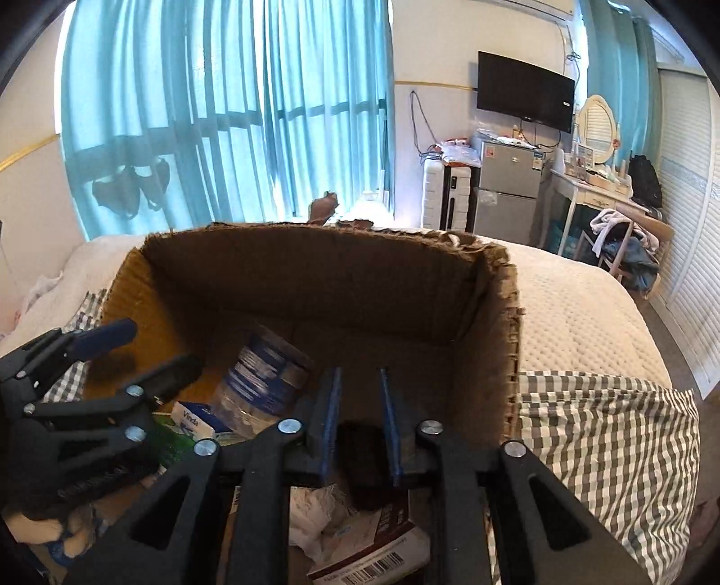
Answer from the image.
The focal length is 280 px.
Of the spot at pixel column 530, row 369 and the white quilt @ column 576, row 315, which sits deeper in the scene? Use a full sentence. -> As for the spot at pixel column 530, row 369 and the white quilt @ column 576, row 315, the farther away is the white quilt @ column 576, row 315.
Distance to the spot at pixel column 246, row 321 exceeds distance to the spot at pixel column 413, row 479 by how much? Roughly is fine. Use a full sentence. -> Relative to the spot at pixel column 413, row 479, the spot at pixel column 246, row 321 is further back by 21 centimetres.
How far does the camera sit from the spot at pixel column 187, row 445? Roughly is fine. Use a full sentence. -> The range from the camera to the spot at pixel column 187, row 445 is 16 centimetres.
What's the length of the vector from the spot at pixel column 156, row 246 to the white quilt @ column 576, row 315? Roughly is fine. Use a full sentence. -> The Euclidean distance from the spot at pixel column 156, row 246 to the white quilt @ column 576, row 315 measures 44 centimetres.
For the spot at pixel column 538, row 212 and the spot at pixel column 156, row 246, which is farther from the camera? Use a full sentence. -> Comparing how far the spot at pixel column 538, row 212 and the spot at pixel column 156, row 246 are from the camera, the farther is the spot at pixel column 538, row 212.
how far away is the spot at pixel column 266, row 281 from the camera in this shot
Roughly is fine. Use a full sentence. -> From the lens, the spot at pixel column 266, row 281 is about 19 centimetres away.
